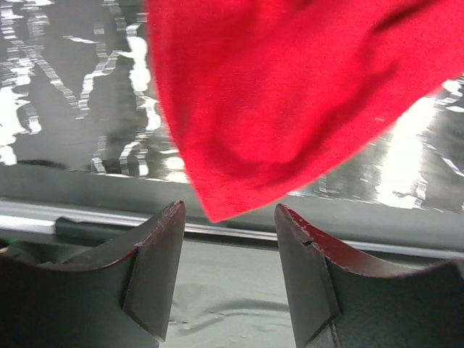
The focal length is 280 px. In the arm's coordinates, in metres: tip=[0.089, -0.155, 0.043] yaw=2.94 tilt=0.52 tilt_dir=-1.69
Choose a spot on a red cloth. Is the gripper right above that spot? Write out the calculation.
Red cloth: at (276, 88)
Going straight down, the gripper lands at: (232, 193)
Gap right in the picture ≈ 0.023 m
Gap up in the picture ≈ 0.062 m
Picture right, in the arm's axes = (cos(yaw), sin(yaw)) = (cos(2.94), sin(2.94)) = (-0.980, 0.200)
Picture up, in the arm's axes = (-sin(yaw), cos(yaw)) = (-0.200, -0.980)
Move = gap right × picture right + gap up × picture up = 0.023 × (-0.980, 0.200) + 0.062 × (-0.200, -0.980) = (-0.035, -0.056) m
Target = tip + move = (0.089, -0.155) + (-0.035, -0.056) = (0.054, -0.211) m
Length of the move = √((-0.035)² + (-0.056)²) = 0.066 m
Lined up (within 0.02 m)? 0.066 ≥ 0.02, so no
